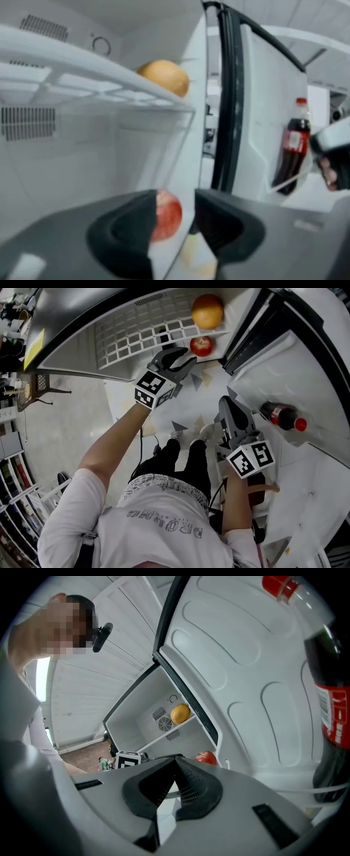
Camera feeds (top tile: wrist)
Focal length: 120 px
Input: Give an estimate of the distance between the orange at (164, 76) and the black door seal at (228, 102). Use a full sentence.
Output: The black door seal at (228, 102) lies at a distance from the orange at (164, 76) of about 0.108 m.
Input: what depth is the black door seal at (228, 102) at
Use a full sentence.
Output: In camera coordinates, the black door seal at (228, 102) has a depth of 0.171 m.
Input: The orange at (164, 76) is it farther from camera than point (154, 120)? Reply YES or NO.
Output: NO.
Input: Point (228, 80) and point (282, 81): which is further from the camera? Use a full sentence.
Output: Looking at point (228, 80) and point (282, 81), the one further back is point (282, 81).
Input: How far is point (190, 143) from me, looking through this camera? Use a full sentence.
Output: The depth of point (190, 143) is 0.198 m.
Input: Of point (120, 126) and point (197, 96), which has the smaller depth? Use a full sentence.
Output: Measured from the camera, the closer of point (120, 126) and point (197, 96) is point (197, 96).
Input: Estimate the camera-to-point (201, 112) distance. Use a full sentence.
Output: The camera sees point (201, 112) at a depth of 0.186 m.
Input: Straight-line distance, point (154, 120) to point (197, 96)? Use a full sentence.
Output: The distance of point (154, 120) from point (197, 96) is about 0.088 m.
